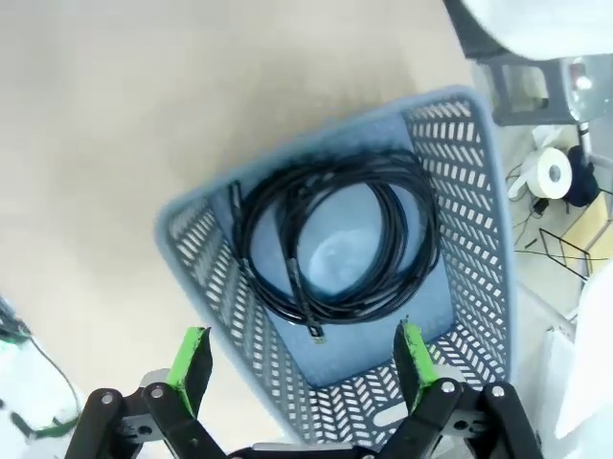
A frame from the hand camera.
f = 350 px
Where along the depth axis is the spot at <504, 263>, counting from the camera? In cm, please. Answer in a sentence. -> The spot at <504, 263> has a depth from the camera of 24.0 centimetres.
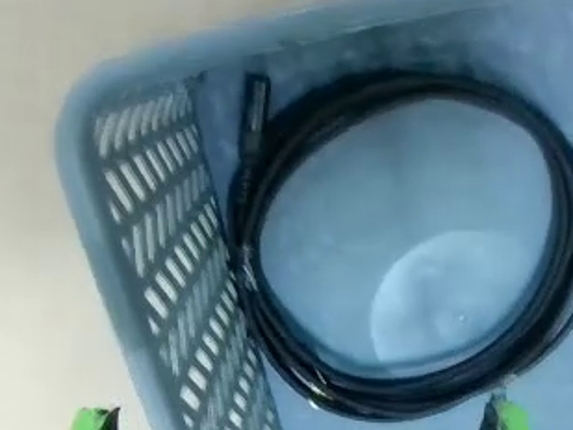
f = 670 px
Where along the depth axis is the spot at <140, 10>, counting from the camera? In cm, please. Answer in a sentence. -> The spot at <140, 10> has a depth from the camera of 27.7 centimetres.
